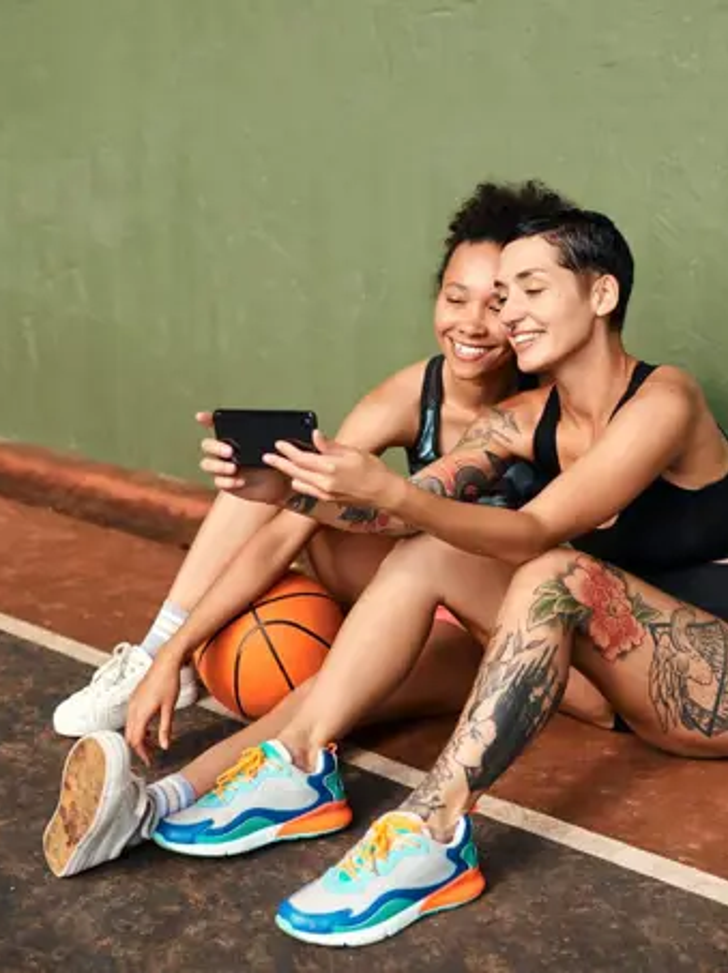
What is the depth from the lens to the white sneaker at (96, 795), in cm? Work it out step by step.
Opposite edges: (112, 732), (69, 877)
Physical size across the line of sight ≈ 32.5 cm
Size in pixels = √((112 - 69)² + (877 - 732)²) = 151 px
Focal length ≈ 1600 px
Distance from the camera = focal length × physical size / size in pixels = 1600 × 32.5 / 151 = 344.4 cm
